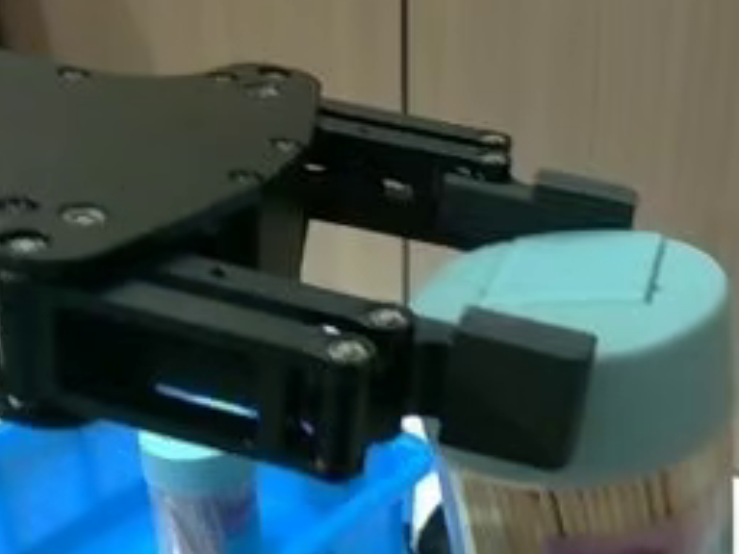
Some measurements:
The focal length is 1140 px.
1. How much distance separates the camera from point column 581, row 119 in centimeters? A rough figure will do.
The camera is 62 centimetres from point column 581, row 119.
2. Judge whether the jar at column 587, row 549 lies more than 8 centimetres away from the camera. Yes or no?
Yes.
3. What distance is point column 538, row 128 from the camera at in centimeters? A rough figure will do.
Its depth is about 64 centimetres.
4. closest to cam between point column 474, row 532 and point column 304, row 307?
Pretty sure it's point column 304, row 307.
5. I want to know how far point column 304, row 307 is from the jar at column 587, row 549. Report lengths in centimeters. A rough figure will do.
The distance is about 6 centimetres.
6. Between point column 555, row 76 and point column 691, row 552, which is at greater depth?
Point column 555, row 76, it's more distant.
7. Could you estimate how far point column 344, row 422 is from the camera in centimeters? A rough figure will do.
Looks like 14 centimetres.
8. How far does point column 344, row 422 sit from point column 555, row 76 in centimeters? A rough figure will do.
Roughly 51 centimetres.
